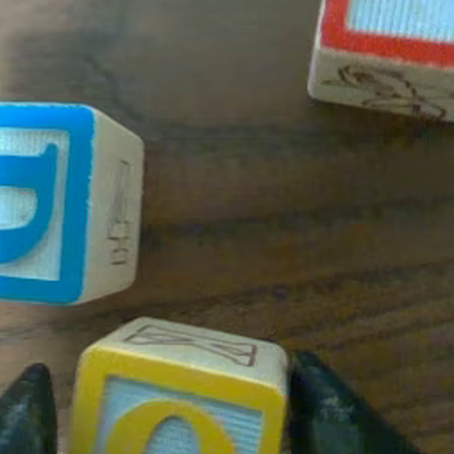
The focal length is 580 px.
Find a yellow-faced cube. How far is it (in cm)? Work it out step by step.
Location: (181, 386)
Edge pixels: (73, 416), (280, 444)
Size in pixels = √((280 − 73)² + (444 − 416)²) = 209 px
Physical size ≈ 2.8 cm
Distance from the camera = focal length × physical size / size in pixels = 580 × 2.8 / 209 = 7.8 cm
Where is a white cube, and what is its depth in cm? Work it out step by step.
Location: (25, 202)
Edge pixels: (18, 298), (33, 104)
Size in pixels = √((33 − 18)² + (298 − 104)²) = 195 px
Physical size ≈ 2.9 cm
Distance from the camera = focal length × physical size / size in pixels = 580 × 2.9 / 195 = 8.6 cm
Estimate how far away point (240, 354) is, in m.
0.09
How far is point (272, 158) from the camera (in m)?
0.11
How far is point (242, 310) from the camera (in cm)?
10.9
